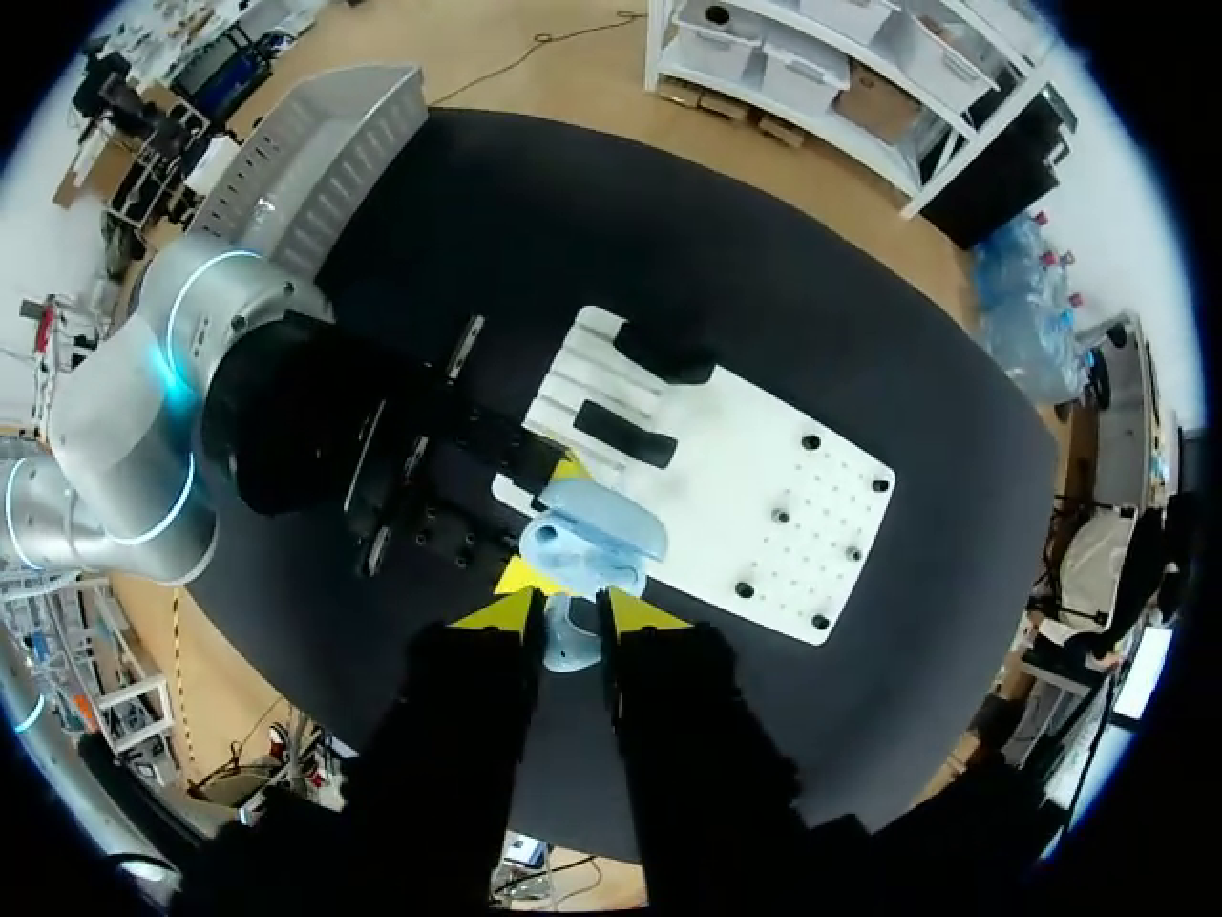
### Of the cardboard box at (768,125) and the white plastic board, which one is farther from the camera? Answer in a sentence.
The farther one is the cardboard box.

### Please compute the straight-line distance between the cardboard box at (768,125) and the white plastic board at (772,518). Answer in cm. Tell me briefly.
Just about 155.0 cm.

